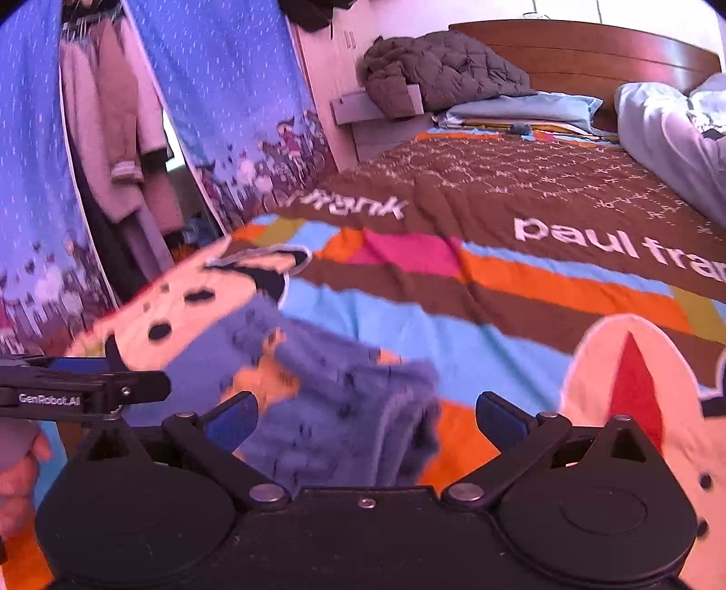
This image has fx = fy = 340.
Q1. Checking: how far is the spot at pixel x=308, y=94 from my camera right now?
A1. Approx. 1.083 m

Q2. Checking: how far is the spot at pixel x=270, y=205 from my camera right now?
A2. Approx. 1.040 m

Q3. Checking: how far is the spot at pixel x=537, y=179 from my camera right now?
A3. Approx. 0.572 m

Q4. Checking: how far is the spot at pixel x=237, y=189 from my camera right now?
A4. Approx. 0.944 m

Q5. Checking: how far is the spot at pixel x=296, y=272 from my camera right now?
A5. Approx. 0.408 m

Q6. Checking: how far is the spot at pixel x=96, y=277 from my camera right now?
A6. Approx. 0.641 m

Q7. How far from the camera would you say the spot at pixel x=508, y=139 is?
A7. Approx. 0.934 m

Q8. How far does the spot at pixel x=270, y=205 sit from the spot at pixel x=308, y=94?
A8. Approx. 0.488 m

